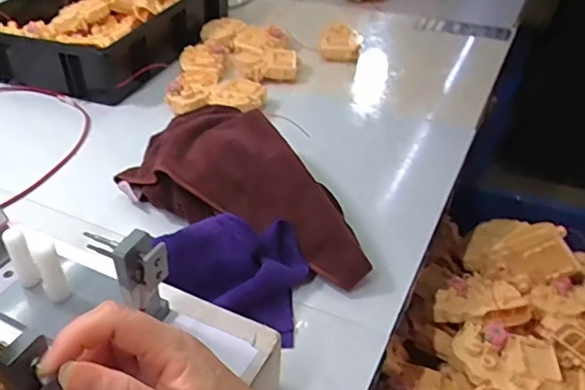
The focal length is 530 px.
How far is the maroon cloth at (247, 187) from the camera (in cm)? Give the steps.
Opposite edges: (125, 169), (367, 273)
Physical size: about 28.3 cm
Apparent size = sqrt((367 - 125)^2 + (273 - 169)^2) = 263 px
Distance = focal length * physical size / apparent size = 530 * 28.3 / 263 = 57.0 cm
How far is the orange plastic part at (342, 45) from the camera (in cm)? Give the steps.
Opposite edges: (317, 42), (362, 42)
Physical size: about 7.6 cm
Apparent size = 362 - 317 = 45 px
Distance = focal length * physical size / apparent size = 530 * 7.6 / 45 = 89.5 cm
